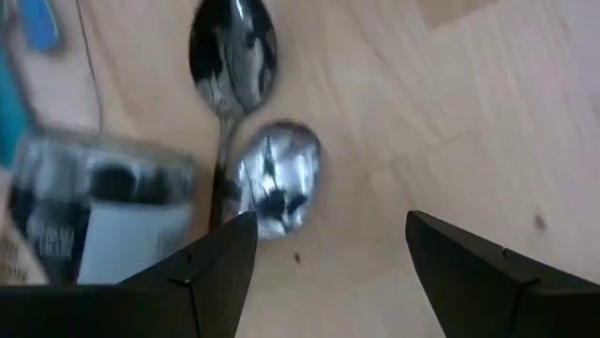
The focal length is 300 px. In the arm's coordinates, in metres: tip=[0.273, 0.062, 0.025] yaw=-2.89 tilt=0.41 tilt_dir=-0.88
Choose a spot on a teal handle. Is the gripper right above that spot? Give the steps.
Teal handle: at (13, 109)
Going straight down, the gripper lands at: (336, 212)
Error right in the image ≈ -0.146 m
Error up in the image ≈ 0.045 m
Image right, in the arm's axes = (cos(yaw), sin(yaw)) = (cos(-2.89), sin(-2.89)) = (-0.969, -0.249)
Image up, in the arm's axes = (-sin(yaw), cos(yaw)) = (0.249, -0.969)
Move = error right · image right + error up · image up = -0.146 · (-0.969, -0.249) + 0.045 · (0.249, -0.969) = (0.153, -0.007) m
Goal = tip + move = (0.273, 0.062) + (0.153, -0.007) = (0.426, 0.055) m
Length of the move = √(0.153² + (-0.007)²) = 0.153 m
Lined up (within 0.02 m)? 0.153 ≥ 0.02, so no
